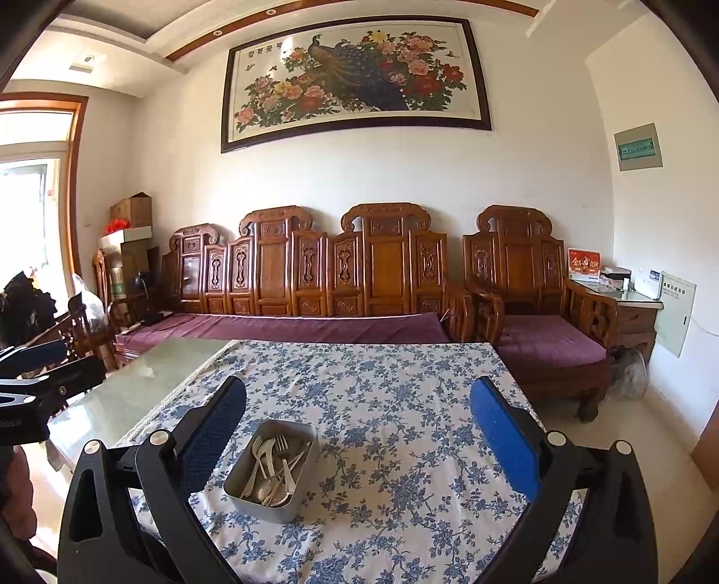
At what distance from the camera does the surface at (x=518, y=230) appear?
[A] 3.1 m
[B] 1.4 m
[B]

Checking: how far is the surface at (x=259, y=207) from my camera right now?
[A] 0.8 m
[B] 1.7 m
[B]

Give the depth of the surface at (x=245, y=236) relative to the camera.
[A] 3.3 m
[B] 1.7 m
[B]

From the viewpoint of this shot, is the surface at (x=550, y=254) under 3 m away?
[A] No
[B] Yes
[B]

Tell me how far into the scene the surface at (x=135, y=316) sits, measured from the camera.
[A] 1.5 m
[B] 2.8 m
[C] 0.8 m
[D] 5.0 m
[A]

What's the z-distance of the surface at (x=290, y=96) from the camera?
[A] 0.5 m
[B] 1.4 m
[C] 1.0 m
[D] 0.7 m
[B]

